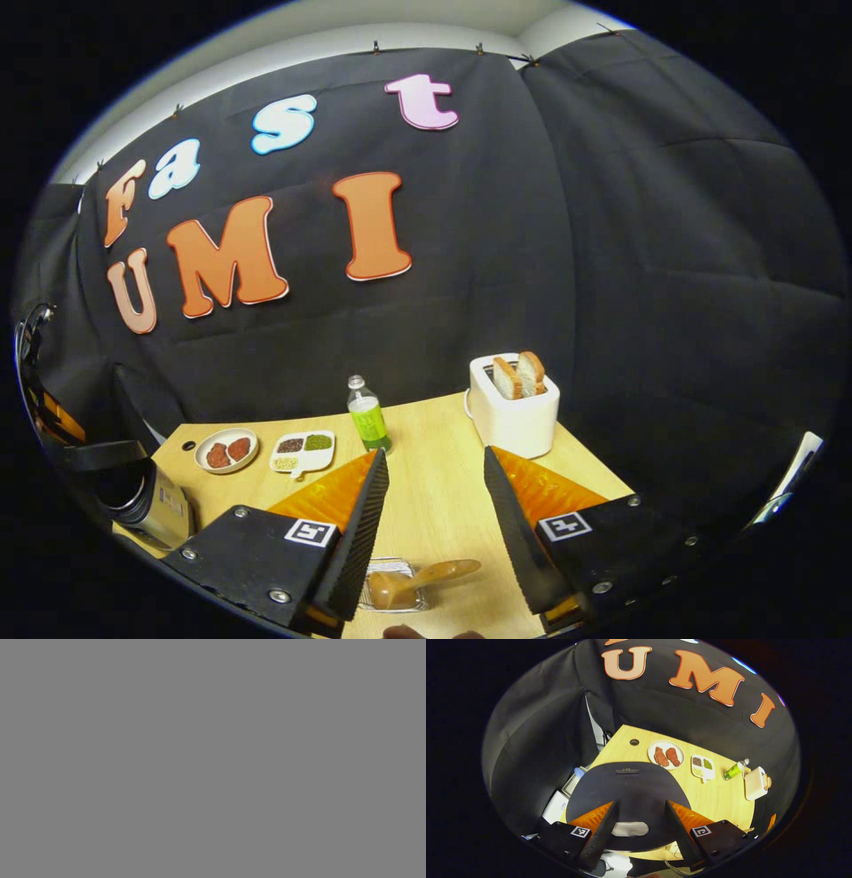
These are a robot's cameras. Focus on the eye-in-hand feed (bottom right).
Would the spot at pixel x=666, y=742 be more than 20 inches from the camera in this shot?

yes

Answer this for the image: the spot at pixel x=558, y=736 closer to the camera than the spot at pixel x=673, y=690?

no

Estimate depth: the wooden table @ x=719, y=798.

about 17.1 inches

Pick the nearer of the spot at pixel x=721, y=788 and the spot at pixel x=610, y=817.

the spot at pixel x=610, y=817

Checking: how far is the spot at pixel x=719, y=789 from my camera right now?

about 18.2 inches

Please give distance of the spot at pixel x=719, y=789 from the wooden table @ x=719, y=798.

about 2.3 inches

